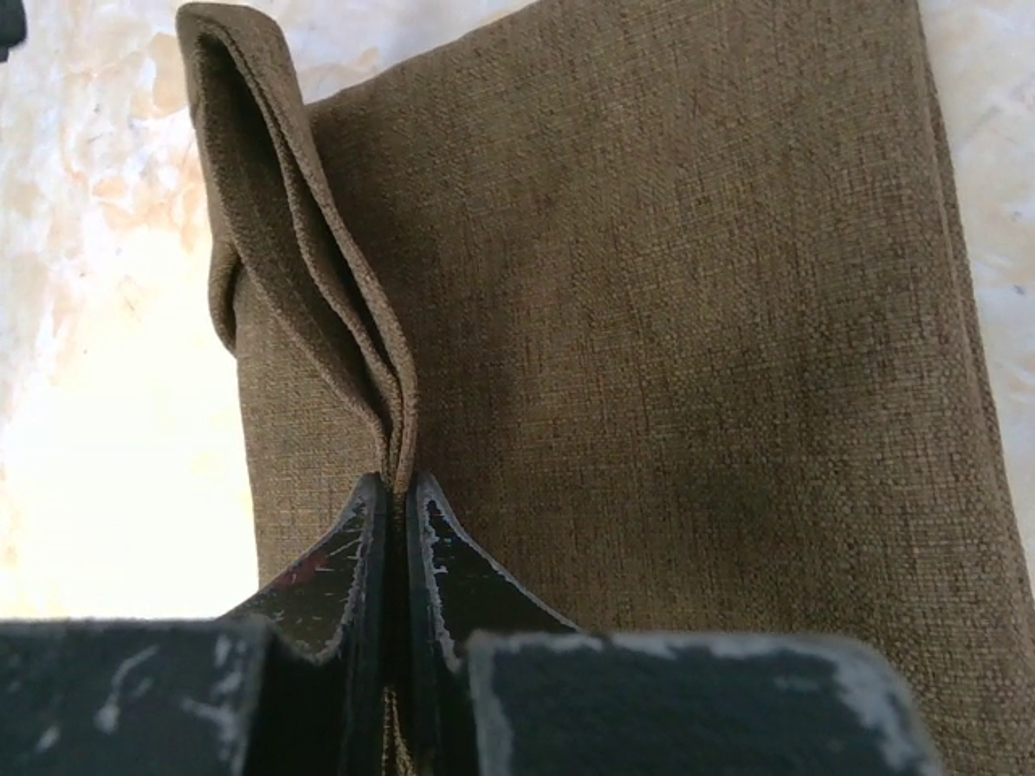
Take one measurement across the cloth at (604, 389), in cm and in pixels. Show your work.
True size ≈ 15.7 cm
Opposite edges: (241, 394), (987, 384)
Size in the image = √((987 − 241)² + (394 − 384)²) = 746 px
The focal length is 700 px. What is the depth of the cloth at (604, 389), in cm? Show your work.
Depth = focal length × true size / size in the image = 700 × 15.7 / 746 = 14.7 cm
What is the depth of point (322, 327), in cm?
14.9
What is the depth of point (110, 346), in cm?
24.8
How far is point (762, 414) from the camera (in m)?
0.13
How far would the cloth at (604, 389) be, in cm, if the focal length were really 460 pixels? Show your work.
Depth = focal length × true size / size in the image = 460 × 15.7 / 746 = 9.7 cm
